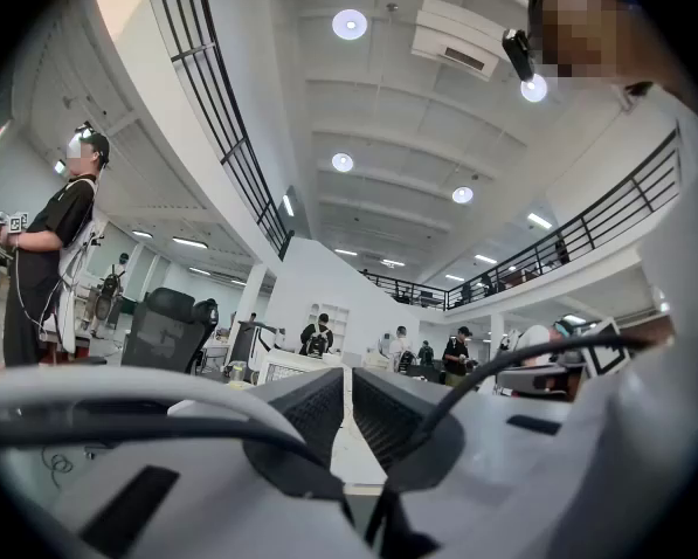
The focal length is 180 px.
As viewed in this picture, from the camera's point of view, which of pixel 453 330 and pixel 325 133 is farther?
pixel 453 330

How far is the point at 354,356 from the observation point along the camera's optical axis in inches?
156.77

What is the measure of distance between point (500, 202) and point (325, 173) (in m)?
5.310

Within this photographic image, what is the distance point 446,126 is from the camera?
312.0 cm

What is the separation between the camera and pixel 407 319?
4.541 metres

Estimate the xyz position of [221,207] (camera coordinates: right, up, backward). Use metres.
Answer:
(-1.866, 1.060, -2.124)

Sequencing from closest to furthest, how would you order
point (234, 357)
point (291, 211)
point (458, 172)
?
1. point (234, 357)
2. point (458, 172)
3. point (291, 211)

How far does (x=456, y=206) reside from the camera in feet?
16.502

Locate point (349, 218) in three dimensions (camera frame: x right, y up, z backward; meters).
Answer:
(0.006, 2.341, -6.459)

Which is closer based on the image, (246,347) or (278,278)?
(246,347)

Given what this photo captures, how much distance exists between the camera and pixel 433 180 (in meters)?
4.529

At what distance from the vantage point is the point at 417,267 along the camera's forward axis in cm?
683.4

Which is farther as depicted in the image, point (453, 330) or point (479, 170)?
point (453, 330)

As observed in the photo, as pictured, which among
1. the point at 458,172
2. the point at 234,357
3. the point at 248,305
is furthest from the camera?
the point at 458,172

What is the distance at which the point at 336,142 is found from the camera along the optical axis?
407.7cm

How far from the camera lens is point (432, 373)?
7.159 feet

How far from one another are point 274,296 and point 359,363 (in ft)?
8.871

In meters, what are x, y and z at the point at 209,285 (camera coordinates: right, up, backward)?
(-4.276, -0.204, -4.545)

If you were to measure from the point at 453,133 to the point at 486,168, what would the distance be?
4.651 feet

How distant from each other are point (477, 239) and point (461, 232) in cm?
81.7

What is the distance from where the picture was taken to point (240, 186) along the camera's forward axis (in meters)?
2.610

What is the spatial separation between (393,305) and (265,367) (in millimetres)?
4297

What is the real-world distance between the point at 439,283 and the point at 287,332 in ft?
18.348
